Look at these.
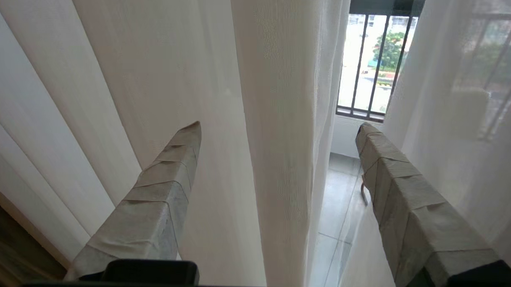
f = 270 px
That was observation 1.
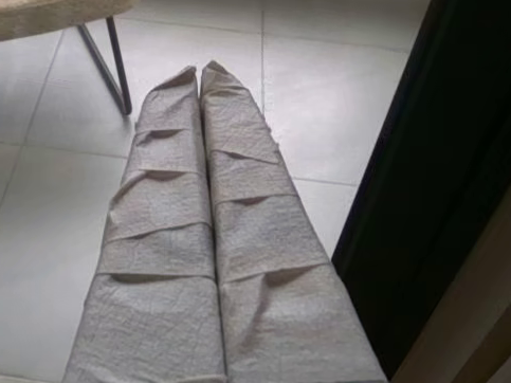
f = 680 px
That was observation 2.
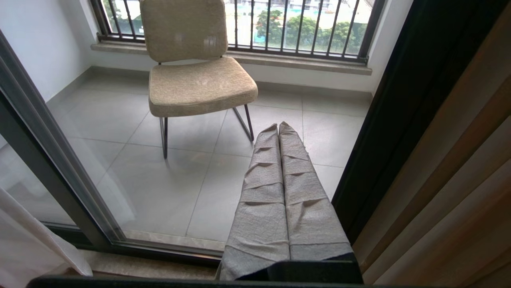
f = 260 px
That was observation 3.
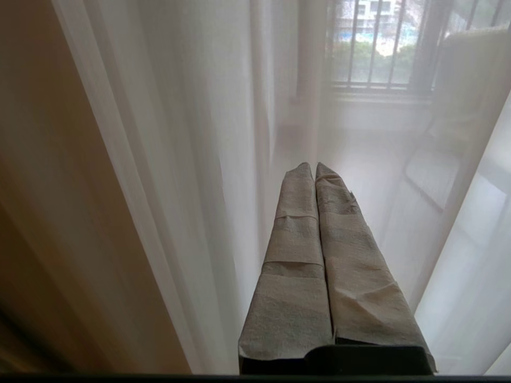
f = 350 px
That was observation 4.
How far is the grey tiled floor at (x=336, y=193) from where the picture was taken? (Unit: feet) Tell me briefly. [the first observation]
Maybe 5.8 ft.
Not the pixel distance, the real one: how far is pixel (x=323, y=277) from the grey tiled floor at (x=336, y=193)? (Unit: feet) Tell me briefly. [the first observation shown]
About 1.8 ft.
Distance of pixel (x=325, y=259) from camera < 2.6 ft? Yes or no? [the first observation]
No.
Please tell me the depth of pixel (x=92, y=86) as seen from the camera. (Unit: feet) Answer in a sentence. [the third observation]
I'd estimate 6.5 ft.
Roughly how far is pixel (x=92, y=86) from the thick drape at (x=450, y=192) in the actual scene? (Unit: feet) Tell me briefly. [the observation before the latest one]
Close to 7.5 ft.
